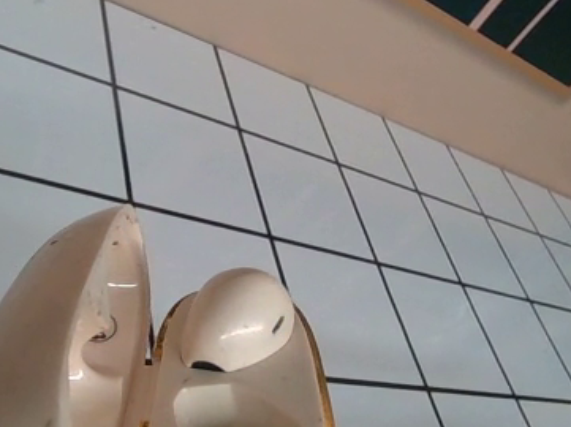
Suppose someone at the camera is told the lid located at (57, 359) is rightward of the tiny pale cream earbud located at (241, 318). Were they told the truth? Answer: no
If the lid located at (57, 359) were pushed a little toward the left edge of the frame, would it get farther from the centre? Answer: yes
